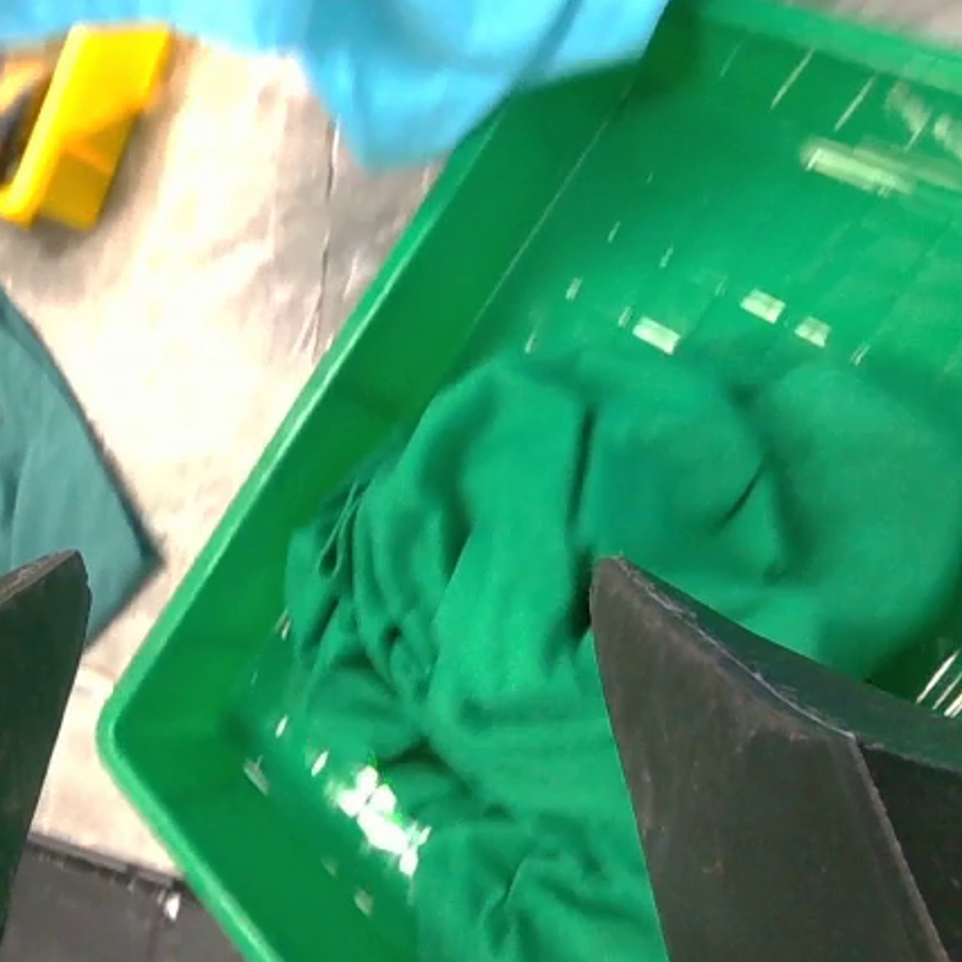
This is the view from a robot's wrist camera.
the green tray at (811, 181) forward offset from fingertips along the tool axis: 202 millimetres
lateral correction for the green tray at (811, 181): right
